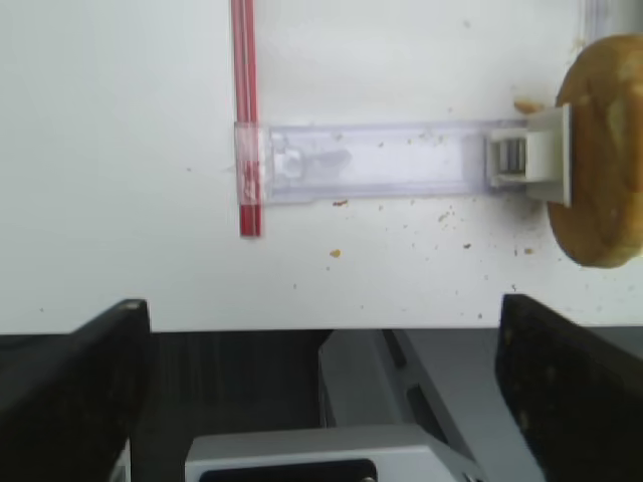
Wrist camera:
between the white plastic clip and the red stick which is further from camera red stick
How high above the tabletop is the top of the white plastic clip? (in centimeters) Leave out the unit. 5.4
